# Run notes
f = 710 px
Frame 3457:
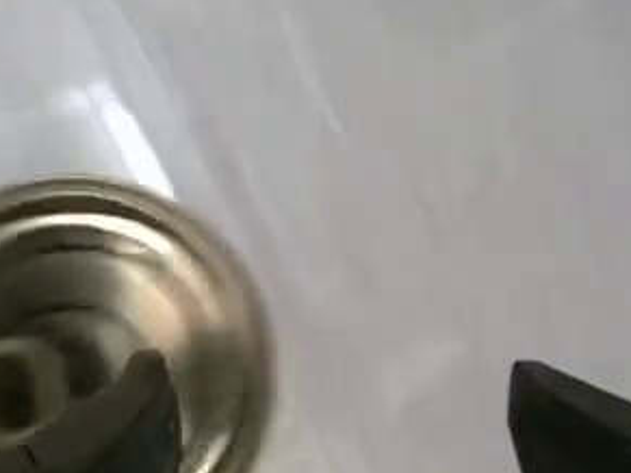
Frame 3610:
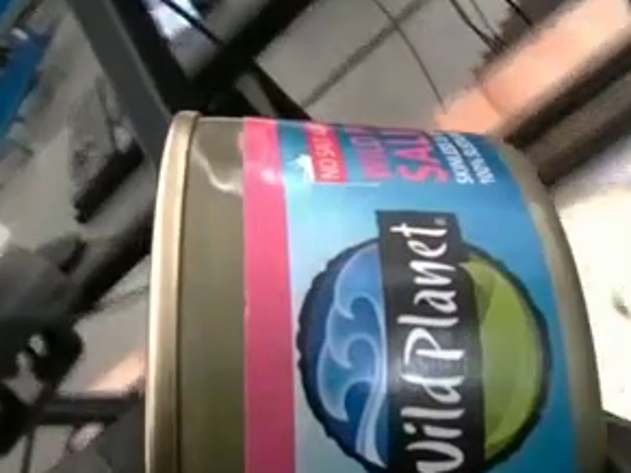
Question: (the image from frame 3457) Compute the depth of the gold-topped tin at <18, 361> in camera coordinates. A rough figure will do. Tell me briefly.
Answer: The depth is 18 cm.

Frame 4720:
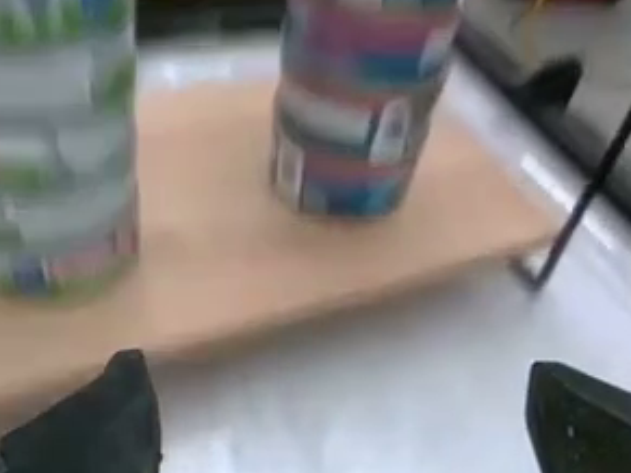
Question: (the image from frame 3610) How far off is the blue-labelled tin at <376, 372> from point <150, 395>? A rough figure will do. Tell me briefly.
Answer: The distance is about 2 cm.

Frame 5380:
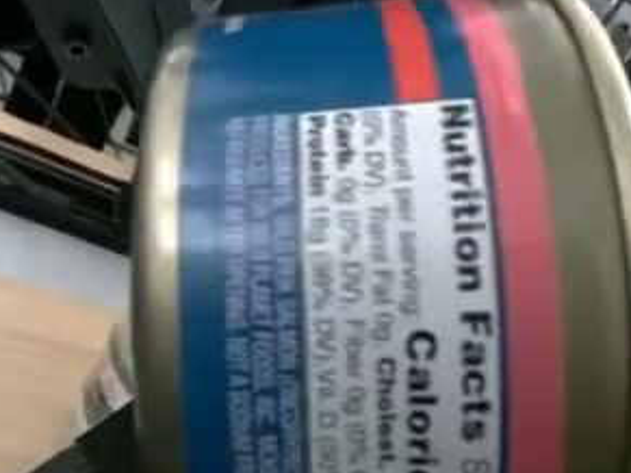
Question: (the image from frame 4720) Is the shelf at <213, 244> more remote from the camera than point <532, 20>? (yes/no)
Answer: No

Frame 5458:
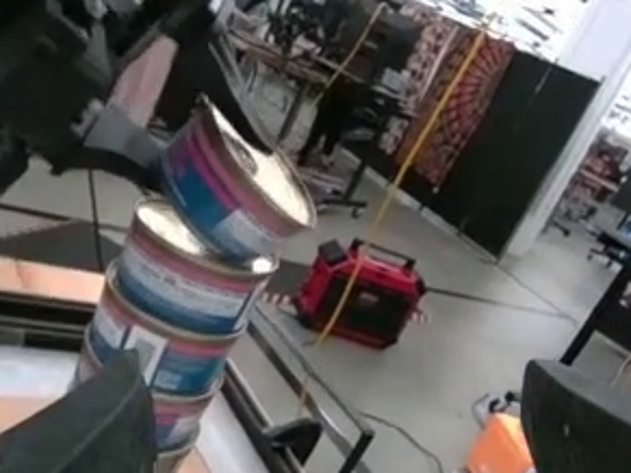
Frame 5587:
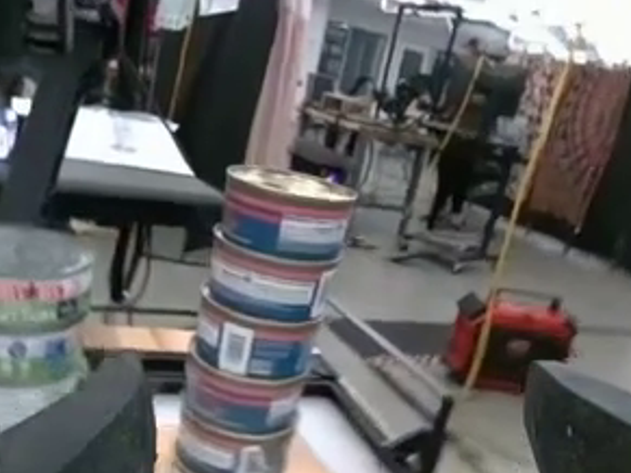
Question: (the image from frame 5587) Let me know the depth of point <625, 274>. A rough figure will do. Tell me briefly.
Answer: Somewhere near 565 cm.

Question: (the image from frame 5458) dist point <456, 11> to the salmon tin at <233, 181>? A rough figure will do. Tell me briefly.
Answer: I'd say 534 cm.

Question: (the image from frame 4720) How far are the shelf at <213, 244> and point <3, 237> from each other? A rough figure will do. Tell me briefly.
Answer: It comes to 11 cm.

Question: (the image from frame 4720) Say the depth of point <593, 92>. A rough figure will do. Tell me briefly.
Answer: It's roughly 236 cm from the lens.

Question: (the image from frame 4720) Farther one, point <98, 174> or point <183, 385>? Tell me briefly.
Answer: Point <183, 385> is further away.

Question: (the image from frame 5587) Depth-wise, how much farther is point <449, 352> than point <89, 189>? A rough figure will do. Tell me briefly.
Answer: Point <449, 352> is farther by 211 cm.

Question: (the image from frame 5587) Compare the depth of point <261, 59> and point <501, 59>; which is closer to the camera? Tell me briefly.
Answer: Point <261, 59>, by the look of it.

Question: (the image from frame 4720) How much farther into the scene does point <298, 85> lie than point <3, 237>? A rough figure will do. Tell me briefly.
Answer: Roughly 5 cm farther from the camera.

